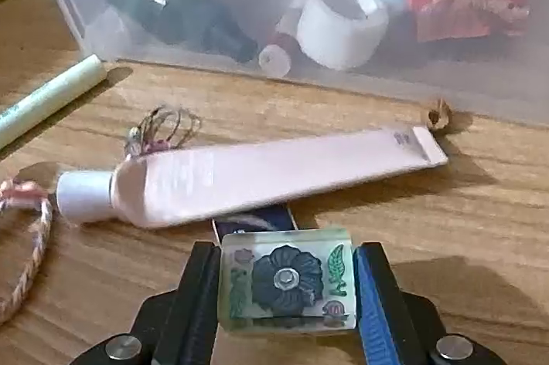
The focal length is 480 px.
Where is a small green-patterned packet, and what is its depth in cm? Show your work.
Location: (284, 281)
Endpoints: (287, 231), (287, 332)
Span in the image = 332 - 231 = 101 px
Physical span ≈ 2.5 cm
Distance = focal length * physical span / span in the image = 480 * 2.5 / 101 = 11.9 cm
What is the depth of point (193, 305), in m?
0.09
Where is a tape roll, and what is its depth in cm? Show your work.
Location: (340, 30)
Endpoints: (304, 5), (377, 45)
Span in the image = sqrt((377 - 304)^2 + (45 - 5)^2) = 83 px
Physical span ≈ 3.3 cm
Distance = focal length * physical span / span in the image = 480 * 3.3 / 83 = 19.1 cm
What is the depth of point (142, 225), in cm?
16.6
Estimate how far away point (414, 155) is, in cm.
15.7
